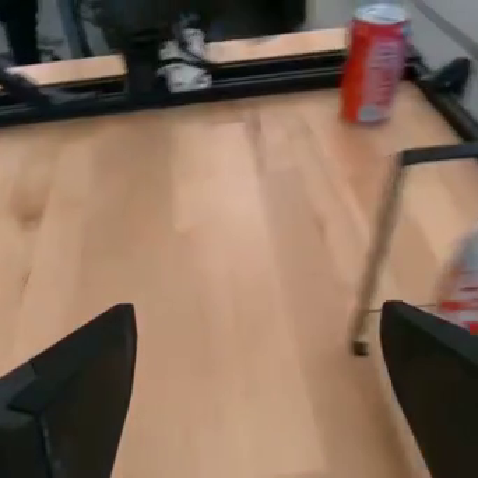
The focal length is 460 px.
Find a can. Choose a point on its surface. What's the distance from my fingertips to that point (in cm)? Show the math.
Where the fingertips would meet: pixel (255, 327), depth: about 10.9 cm
Can: pixel (378, 28), depth: about 46.9 cm
Ahead = object depth - fingertip depth = 46.9 - 10.9 = 36.0 cm
Right of the fingertips: about 16.2 cm
Down from the fingertips: about -24.8 cm
Straight-line distance = sqrt(ahead^2 + right^2 + down^2) = sqrt(36.0^2 + 16.2^2 + (-24.8)^2) = 46.6 cm
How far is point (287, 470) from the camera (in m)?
0.296
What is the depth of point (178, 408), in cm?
33.1
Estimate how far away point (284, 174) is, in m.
0.502
